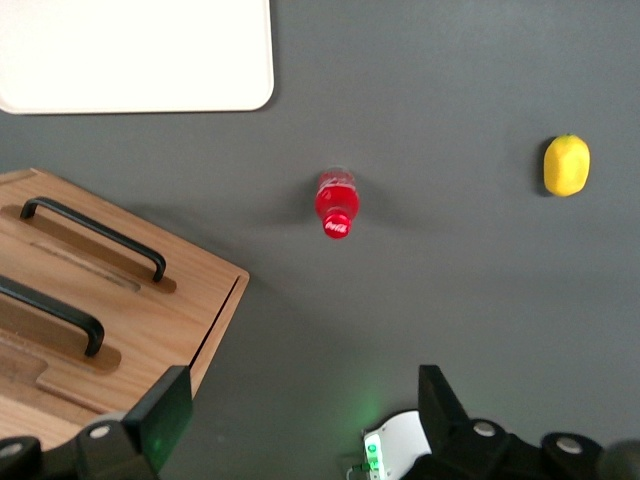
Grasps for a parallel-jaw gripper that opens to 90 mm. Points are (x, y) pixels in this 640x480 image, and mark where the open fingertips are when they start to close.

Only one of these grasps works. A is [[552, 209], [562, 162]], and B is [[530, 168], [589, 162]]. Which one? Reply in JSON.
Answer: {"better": "B", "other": "finger_hits_object"}

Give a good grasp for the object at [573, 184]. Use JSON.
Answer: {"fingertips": [[541, 193], [580, 134]]}

